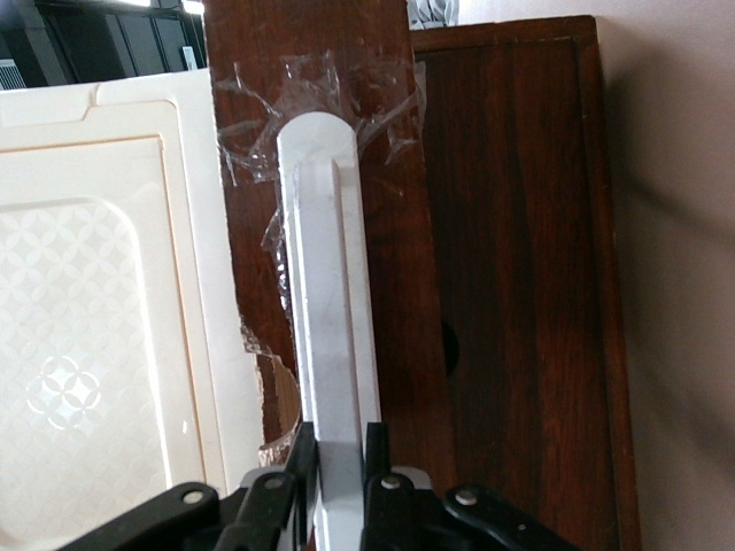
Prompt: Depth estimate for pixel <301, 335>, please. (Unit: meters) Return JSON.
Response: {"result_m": 0.149}

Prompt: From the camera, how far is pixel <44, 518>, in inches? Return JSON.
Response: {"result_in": 10.6}

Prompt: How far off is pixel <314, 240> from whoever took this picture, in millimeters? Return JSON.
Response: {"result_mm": 144}

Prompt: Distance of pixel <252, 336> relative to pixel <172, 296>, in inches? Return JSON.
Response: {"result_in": 4.0}

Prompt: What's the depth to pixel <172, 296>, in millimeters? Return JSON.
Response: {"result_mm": 259}

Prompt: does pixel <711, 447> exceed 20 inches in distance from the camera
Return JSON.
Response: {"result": false}

